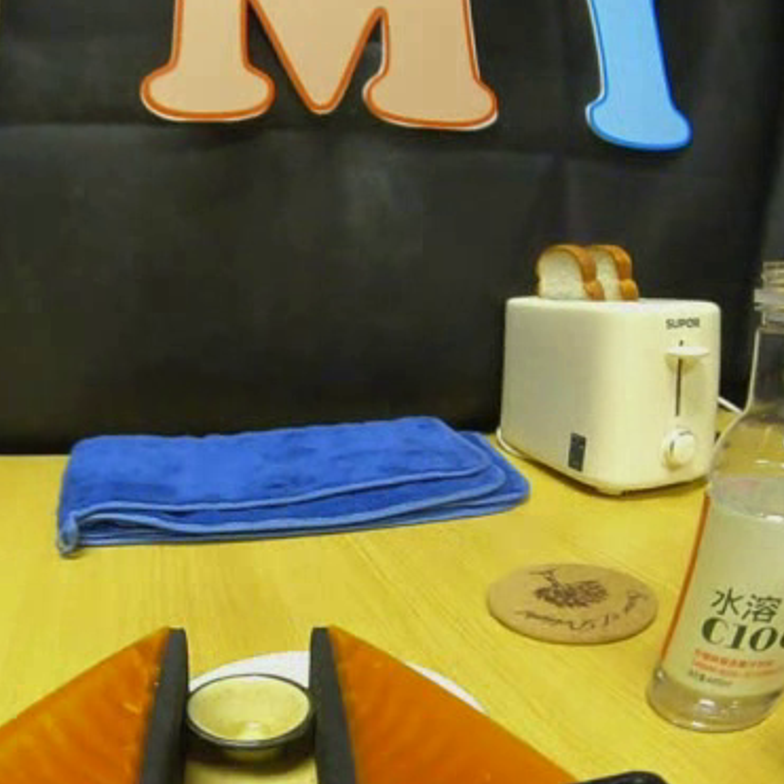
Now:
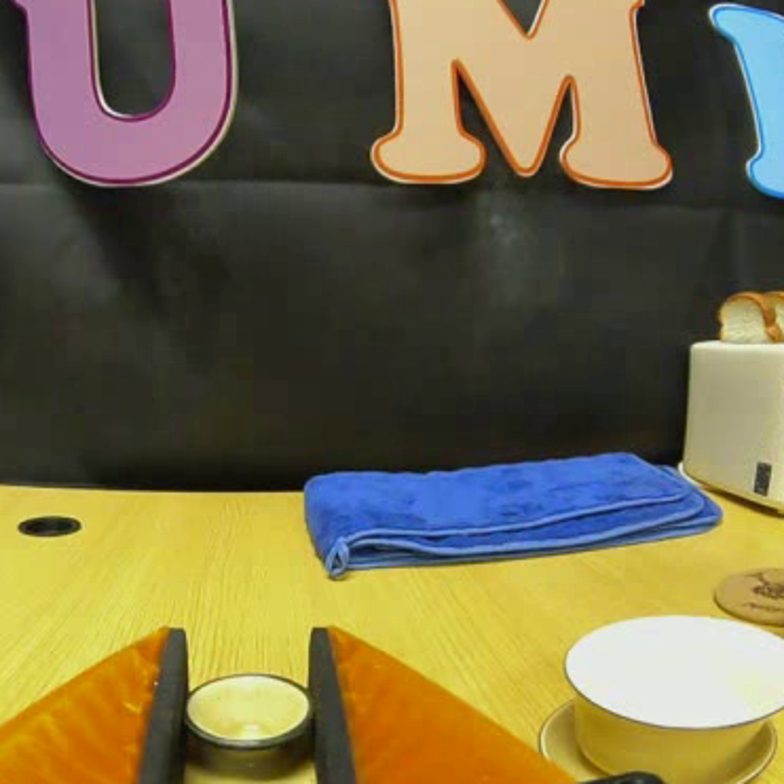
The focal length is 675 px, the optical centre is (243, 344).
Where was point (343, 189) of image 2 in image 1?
[117, 131]
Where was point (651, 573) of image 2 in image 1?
[424, 560]
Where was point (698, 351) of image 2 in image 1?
[513, 308]
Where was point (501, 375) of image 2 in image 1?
[289, 331]
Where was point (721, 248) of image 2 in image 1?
[551, 197]
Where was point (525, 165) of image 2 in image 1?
[320, 102]
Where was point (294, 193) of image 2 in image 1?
[65, 137]
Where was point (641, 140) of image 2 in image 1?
[461, 78]
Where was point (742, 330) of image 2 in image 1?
[561, 286]
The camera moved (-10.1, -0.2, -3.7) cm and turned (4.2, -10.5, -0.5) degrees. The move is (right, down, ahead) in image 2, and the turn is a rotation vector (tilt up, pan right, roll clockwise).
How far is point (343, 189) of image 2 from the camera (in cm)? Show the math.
In image 1: (117, 131)
Lens distortion: too large to triangulate
Depth by eye ≈ 61.5 cm
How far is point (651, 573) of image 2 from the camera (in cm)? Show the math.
In image 1: (424, 560)
Lens distortion: too large to triangulate
Depth by eye ≈ 37.3 cm
